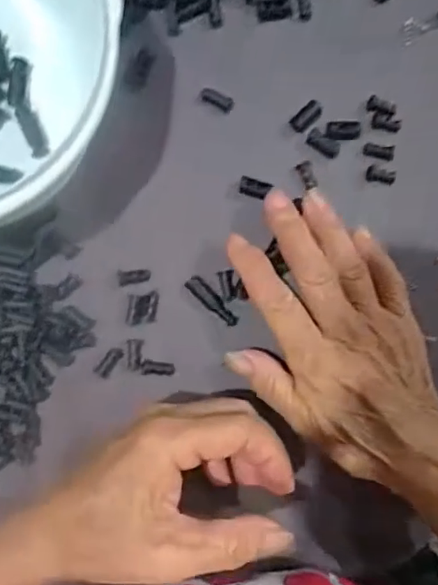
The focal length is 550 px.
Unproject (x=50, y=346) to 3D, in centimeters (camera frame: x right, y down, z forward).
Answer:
(-9.0, 2.9, 28.7)

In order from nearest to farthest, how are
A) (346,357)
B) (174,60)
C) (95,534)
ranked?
(95,534), (346,357), (174,60)

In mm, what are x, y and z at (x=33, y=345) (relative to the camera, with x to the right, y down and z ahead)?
(-98, 28, 285)

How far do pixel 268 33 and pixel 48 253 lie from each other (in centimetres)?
17.5

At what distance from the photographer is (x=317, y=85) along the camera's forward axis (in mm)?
329

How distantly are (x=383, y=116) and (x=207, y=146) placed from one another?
0.10m

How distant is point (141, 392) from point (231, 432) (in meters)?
0.07

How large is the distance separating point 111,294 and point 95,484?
0.349 ft

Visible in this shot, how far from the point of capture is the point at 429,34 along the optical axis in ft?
1.10

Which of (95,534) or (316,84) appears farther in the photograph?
(316,84)

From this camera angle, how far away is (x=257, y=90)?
323 mm

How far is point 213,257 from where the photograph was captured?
308 mm

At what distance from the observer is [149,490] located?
0.23 m

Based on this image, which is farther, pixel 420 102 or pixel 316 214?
pixel 420 102

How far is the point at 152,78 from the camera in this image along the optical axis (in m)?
0.31

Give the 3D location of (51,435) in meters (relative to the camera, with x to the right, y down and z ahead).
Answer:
(-0.089, 0.076, 0.284)

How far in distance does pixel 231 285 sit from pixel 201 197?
52 millimetres

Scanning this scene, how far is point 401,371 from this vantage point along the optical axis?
0.940ft

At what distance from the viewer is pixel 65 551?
0.22m

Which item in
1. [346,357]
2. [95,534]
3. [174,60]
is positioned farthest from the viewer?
[174,60]

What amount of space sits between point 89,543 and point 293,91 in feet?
0.86

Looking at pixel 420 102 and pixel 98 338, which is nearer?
pixel 98 338

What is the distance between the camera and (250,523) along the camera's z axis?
9.05 inches
